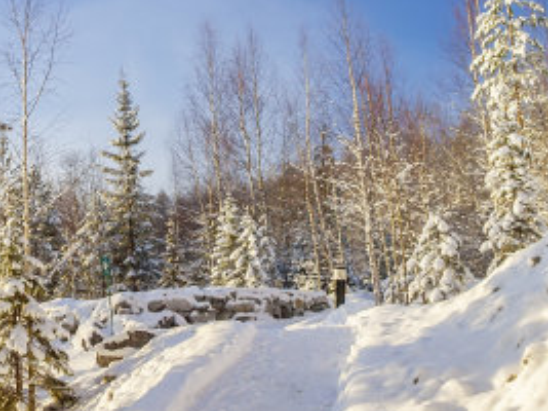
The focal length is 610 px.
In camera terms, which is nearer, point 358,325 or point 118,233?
point 358,325

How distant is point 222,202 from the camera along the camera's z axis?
28043mm

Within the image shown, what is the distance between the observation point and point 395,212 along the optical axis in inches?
866

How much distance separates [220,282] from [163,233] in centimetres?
1655

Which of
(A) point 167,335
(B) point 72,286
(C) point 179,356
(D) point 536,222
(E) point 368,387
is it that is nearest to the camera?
(E) point 368,387

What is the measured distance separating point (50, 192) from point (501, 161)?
2244 cm

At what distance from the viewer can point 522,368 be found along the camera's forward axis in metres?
6.85

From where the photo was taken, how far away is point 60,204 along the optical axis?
37.6 m

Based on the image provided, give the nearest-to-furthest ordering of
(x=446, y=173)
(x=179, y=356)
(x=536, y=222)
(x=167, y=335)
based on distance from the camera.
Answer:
(x=179, y=356) → (x=167, y=335) → (x=536, y=222) → (x=446, y=173)

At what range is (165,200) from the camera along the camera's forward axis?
174 ft

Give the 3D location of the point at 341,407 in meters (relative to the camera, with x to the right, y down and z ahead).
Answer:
(0.85, 2.69, 8.57)

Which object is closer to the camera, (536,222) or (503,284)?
(503,284)

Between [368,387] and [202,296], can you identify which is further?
[202,296]

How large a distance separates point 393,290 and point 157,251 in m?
16.2

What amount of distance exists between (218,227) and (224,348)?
56.8ft

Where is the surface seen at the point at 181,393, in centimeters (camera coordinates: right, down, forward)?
(-145, 285, 940)

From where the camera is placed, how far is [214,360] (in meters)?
10.7

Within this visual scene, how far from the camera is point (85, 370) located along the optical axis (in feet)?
49.0

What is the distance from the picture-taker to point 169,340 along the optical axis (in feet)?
47.2

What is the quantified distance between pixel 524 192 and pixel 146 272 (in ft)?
62.8

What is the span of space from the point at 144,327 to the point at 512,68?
42.7 ft

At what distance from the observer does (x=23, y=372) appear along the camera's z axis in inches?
509

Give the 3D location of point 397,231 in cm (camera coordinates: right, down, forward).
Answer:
(440, 89, 2333)
